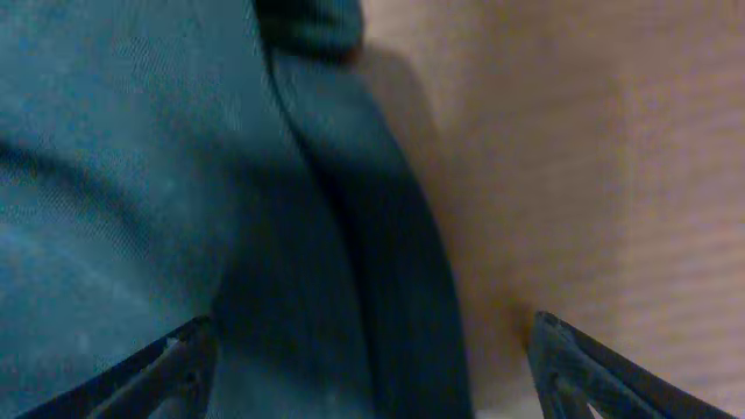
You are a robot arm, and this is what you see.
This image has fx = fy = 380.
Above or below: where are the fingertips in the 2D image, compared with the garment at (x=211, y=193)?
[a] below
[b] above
a
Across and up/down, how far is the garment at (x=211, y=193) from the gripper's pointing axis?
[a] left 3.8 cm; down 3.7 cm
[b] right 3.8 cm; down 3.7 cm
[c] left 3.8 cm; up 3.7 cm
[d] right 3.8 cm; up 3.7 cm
c
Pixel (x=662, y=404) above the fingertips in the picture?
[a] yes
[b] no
b
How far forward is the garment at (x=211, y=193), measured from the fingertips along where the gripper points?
1.1 cm.
